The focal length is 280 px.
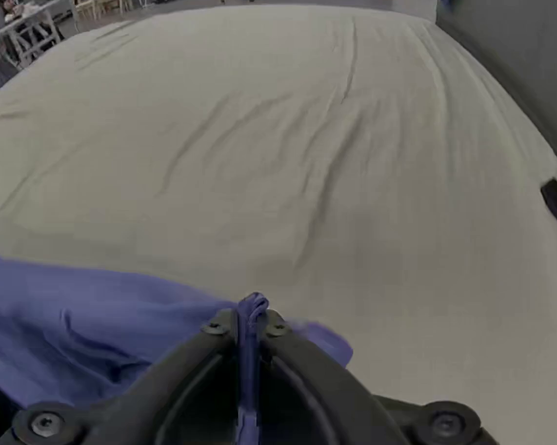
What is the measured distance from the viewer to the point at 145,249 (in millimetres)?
305

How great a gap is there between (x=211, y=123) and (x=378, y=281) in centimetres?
35.8

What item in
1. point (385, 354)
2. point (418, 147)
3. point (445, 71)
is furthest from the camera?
point (445, 71)

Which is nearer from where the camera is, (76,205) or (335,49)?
(76,205)

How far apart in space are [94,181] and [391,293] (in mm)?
442

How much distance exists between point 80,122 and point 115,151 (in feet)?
0.617

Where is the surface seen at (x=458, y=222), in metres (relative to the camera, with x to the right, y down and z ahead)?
(0.235, 0.006, 0.318)

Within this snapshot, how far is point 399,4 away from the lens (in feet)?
10.270

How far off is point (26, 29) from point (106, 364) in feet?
7.526

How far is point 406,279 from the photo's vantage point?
0.923ft

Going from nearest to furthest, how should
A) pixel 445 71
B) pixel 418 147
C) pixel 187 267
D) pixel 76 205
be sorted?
1. pixel 187 267
2. pixel 76 205
3. pixel 418 147
4. pixel 445 71

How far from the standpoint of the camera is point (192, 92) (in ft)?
1.658

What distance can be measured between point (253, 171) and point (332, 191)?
0.362 ft

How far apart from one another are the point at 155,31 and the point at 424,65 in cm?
94.4

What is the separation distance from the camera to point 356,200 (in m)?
0.343

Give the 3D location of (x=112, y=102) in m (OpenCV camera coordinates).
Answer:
(-0.374, -0.269, 0.510)

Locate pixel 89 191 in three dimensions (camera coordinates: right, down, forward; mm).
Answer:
(-290, -42, 357)

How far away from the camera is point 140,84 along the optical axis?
548 mm

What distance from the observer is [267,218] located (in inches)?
12.98

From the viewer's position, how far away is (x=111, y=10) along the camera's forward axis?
357.0 cm

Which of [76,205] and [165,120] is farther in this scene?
[165,120]

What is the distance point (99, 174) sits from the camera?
1.240 feet

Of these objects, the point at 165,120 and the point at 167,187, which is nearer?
the point at 167,187
